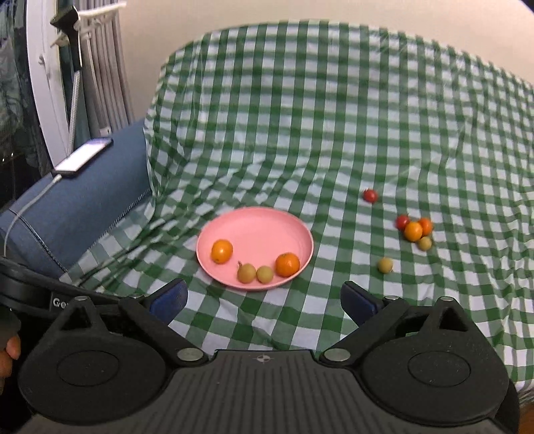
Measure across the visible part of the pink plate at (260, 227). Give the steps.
Physical size: about 19.9 cm
Edges: (196, 251), (313, 245)
Size in pixels = sqrt((313 - 196)^2 + (251 - 245)^2) = 117 px
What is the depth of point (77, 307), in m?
0.07
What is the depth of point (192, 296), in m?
0.36
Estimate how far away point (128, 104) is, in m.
0.96
